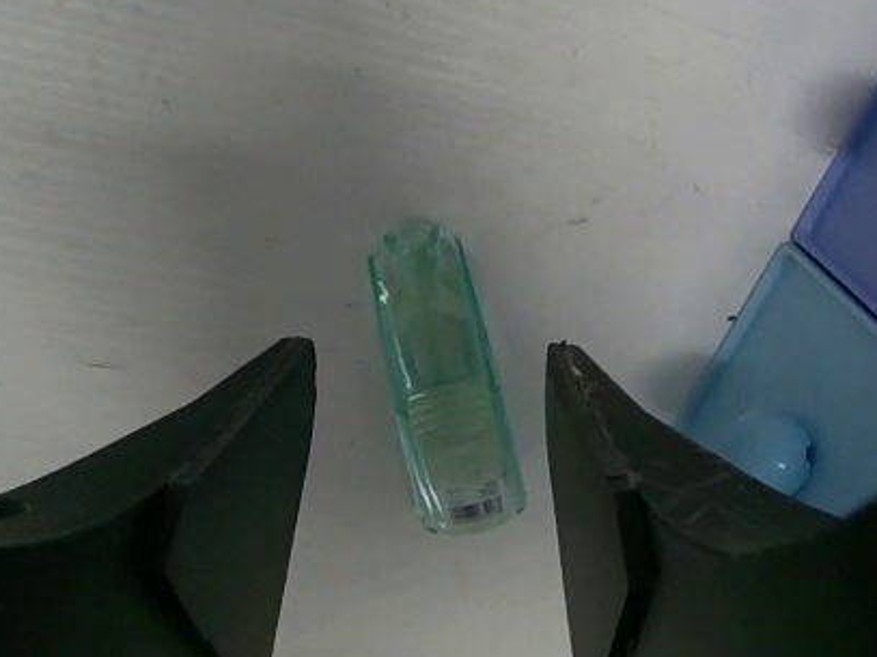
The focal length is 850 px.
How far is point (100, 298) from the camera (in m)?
0.175
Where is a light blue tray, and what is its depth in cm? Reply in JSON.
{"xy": [839, 360], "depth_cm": 17.2}
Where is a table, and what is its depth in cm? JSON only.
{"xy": [85, 37], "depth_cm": 15.0}
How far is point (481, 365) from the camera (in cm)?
19.2
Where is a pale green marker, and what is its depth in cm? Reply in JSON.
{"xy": [447, 399], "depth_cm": 19.0}
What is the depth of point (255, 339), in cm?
18.7
